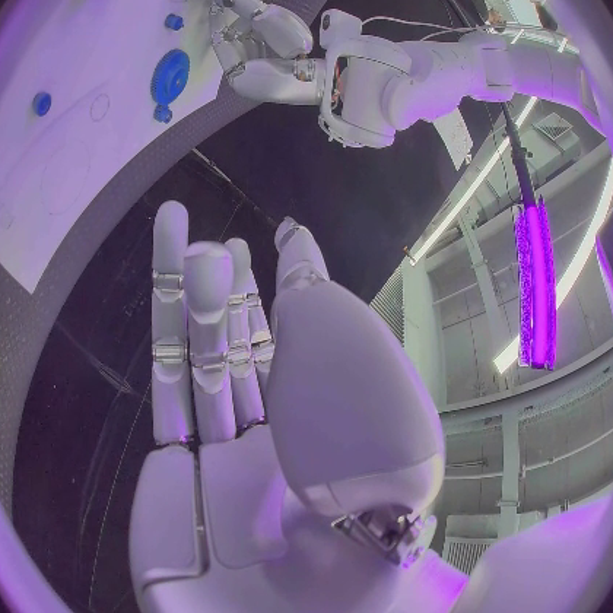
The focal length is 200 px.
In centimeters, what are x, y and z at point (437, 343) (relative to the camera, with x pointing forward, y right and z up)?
(233.5, 178.3, -41.1)

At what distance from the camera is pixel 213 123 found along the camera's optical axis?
353mm

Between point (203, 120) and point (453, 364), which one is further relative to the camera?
point (453, 364)

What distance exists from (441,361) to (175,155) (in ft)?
10.05

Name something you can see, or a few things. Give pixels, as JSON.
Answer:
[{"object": "board", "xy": [45, 116]}]

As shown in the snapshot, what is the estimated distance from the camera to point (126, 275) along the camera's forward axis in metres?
0.58

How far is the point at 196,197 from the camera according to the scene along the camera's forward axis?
0.80m

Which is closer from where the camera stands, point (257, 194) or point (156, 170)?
point (156, 170)

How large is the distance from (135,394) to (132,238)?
0.50 m

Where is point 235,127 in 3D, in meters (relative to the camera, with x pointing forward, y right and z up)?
(0.785, -0.349, 0.714)

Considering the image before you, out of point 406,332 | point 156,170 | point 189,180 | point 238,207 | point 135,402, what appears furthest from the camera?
point 406,332

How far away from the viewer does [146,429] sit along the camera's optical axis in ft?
1.77

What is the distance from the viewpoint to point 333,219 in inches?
42.04

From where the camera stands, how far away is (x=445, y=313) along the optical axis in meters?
2.57

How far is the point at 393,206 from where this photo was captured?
3.382 feet

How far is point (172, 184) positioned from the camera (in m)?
0.73

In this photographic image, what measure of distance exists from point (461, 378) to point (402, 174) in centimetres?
235.5

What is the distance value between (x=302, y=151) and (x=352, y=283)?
716 mm
